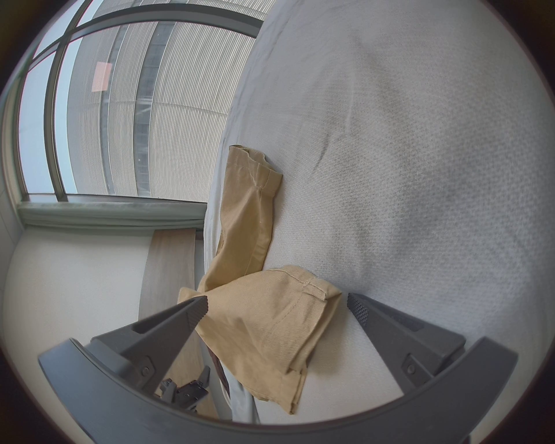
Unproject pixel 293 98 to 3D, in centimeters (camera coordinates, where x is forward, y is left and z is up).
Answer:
(11.8, -1.6, 12.0)

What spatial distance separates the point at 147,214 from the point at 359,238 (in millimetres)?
1420

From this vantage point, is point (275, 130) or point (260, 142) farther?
point (260, 142)

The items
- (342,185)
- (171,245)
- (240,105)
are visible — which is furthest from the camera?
(171,245)

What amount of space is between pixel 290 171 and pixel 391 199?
8.2 centimetres

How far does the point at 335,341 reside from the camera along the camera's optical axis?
0.073 metres

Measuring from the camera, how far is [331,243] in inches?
3.27

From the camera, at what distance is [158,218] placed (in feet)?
3.432

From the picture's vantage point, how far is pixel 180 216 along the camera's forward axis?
112.7 centimetres

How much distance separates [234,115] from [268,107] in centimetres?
35.6

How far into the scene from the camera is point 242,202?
6.39 inches

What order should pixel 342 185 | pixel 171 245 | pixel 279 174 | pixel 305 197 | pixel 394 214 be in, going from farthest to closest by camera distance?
pixel 171 245
pixel 279 174
pixel 305 197
pixel 342 185
pixel 394 214

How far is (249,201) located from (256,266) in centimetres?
7.3

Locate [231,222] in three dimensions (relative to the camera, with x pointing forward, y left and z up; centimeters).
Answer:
(16.2, 5.1, 0.0)

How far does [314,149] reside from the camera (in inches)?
3.75

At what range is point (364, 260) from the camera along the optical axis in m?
0.064

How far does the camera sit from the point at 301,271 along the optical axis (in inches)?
4.11

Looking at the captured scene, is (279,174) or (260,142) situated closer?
(279,174)

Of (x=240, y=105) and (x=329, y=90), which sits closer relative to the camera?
(x=329, y=90)

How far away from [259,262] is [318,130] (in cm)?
13.8

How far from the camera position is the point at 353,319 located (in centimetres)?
6.6

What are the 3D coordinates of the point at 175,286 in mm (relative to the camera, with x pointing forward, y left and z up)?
(868, 707, -444)

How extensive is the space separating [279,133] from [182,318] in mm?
167
